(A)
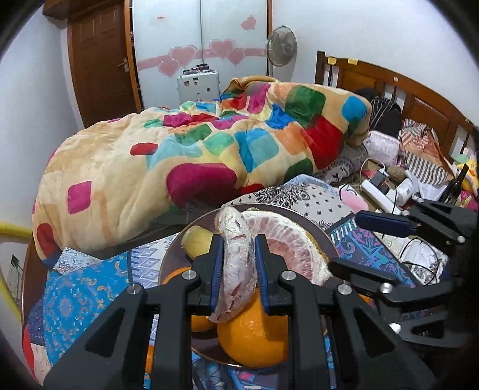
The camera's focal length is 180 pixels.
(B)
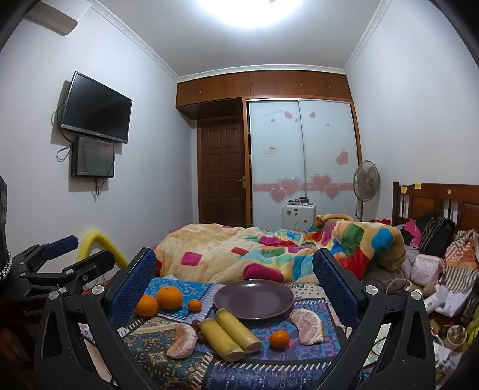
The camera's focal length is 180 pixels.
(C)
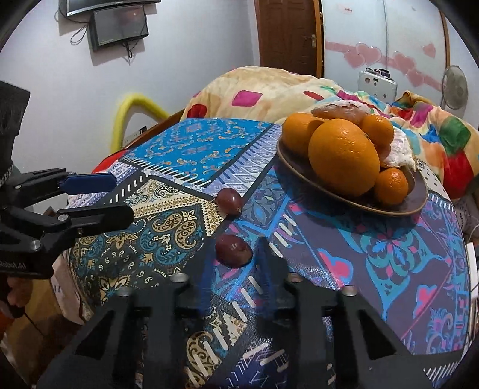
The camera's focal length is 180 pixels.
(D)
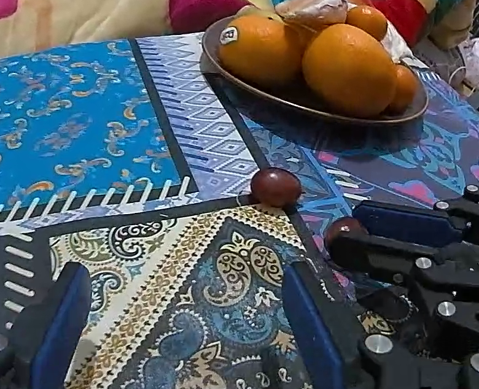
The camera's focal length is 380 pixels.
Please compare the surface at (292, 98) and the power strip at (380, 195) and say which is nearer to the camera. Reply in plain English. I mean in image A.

The power strip at (380, 195) is in front.

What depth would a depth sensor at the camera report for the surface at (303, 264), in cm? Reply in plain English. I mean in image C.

11.3 cm or so.

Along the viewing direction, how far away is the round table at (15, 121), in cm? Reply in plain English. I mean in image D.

21.5 cm, roughly.

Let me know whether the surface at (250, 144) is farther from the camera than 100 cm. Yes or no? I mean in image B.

Yes.

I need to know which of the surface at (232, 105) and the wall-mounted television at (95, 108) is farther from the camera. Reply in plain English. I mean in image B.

Farther: the surface at (232, 105)

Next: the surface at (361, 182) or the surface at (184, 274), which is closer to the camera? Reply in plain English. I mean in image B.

Looks like the surface at (184, 274).

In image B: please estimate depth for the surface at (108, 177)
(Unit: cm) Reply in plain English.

Approximately 122.5 cm.

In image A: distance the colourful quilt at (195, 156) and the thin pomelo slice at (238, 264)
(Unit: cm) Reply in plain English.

That's roughly 36.7 cm.

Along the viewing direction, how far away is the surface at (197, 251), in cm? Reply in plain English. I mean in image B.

Looks like 85.4 cm.

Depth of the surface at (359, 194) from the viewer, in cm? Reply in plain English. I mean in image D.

It's about 21.7 cm away.

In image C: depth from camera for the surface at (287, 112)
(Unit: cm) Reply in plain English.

About 45.9 cm from the camera.

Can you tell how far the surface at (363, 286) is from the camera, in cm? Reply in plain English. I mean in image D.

I'd say 17.0 cm.

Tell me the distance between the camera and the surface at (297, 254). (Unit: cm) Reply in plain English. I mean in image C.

Its depth is about 12.0 cm.

